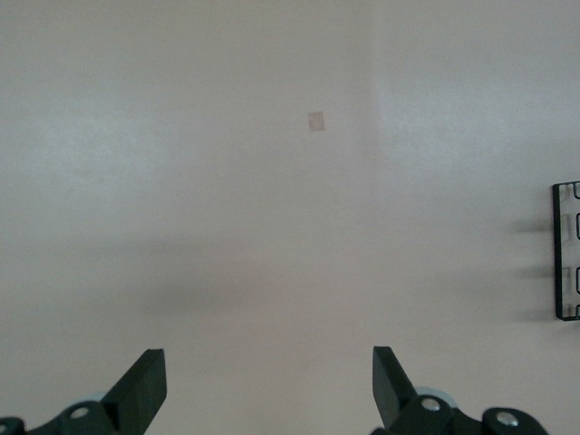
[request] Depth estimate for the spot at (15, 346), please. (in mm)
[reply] Around 599 mm.
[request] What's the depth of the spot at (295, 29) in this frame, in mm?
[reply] Roughly 533 mm from the viewpoint.
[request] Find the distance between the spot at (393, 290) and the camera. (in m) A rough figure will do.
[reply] 0.57 m.
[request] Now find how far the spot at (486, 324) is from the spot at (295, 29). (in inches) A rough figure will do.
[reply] About 22 in, straight-line.
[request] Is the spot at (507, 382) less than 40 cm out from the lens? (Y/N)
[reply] N.
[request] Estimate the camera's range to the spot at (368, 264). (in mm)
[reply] Maybe 570 mm.
